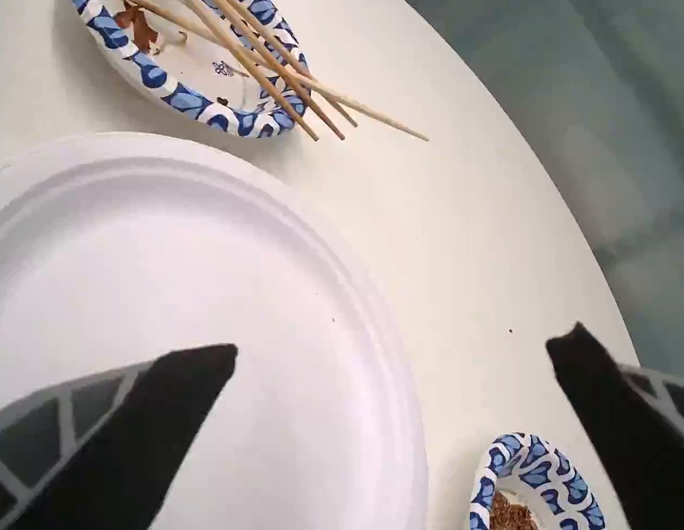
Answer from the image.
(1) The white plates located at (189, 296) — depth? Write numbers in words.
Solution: twenty-six centimetres
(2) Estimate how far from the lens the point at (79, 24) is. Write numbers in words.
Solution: thirty centimetres
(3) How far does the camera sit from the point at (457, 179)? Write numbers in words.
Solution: fifty-nine centimetres
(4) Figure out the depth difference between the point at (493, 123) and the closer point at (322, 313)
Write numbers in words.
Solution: forty-six centimetres
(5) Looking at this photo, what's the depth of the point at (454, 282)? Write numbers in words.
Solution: forty-eight centimetres
